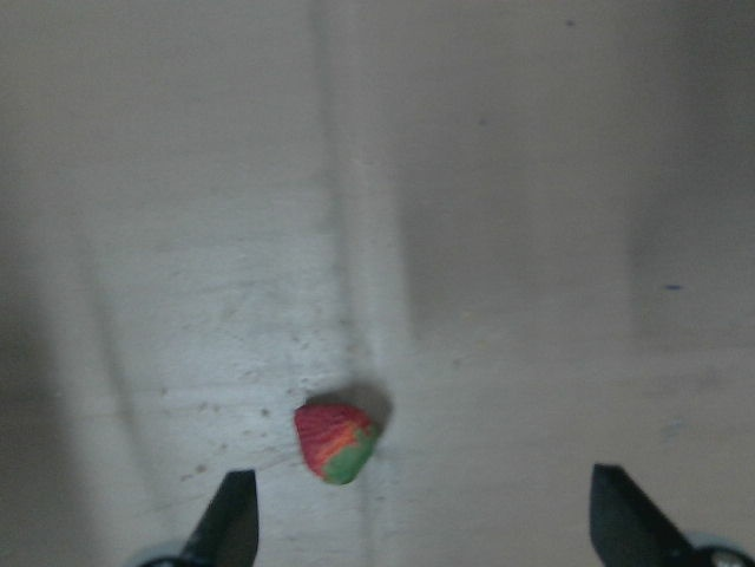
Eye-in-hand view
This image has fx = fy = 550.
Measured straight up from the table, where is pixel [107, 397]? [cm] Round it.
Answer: 0
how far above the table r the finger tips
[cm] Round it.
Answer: 8
